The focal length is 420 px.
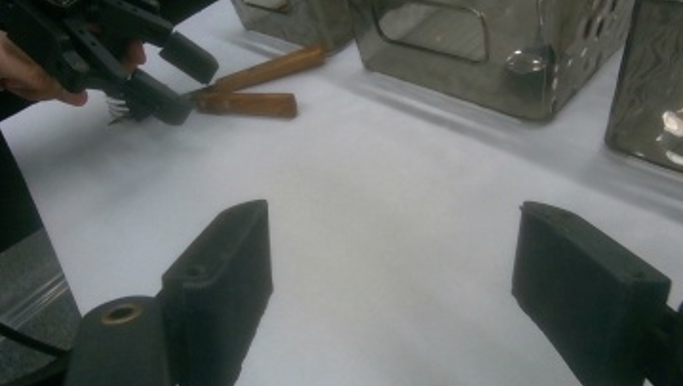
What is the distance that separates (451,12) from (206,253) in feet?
0.64

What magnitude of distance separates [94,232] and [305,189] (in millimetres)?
145

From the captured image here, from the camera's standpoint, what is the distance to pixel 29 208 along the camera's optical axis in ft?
4.10

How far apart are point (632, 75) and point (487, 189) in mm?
77

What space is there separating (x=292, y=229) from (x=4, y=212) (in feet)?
4.48

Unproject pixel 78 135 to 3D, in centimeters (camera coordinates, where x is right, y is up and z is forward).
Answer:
(-23.3, 5.1, 37.4)

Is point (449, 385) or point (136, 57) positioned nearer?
point (449, 385)

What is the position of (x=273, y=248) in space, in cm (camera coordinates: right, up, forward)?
(-3.6, -2.9, 22.0)

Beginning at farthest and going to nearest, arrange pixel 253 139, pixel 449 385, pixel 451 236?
pixel 253 139 → pixel 451 236 → pixel 449 385

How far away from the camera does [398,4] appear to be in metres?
0.24

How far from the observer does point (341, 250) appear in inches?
8.14

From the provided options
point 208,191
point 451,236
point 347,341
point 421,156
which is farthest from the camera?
point 208,191

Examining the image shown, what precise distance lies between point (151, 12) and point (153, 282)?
0.679 ft

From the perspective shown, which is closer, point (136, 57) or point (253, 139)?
point (253, 139)

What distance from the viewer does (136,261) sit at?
243 millimetres

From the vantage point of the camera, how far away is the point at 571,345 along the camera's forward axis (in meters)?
0.08

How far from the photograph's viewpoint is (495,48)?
209mm

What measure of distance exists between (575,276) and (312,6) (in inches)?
11.66

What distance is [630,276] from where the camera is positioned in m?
0.07

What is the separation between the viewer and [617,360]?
69 millimetres

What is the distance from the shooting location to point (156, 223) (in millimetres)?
261

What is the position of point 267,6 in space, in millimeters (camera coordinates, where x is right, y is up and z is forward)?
(-65, 163, 366)

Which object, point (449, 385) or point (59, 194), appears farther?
point (59, 194)
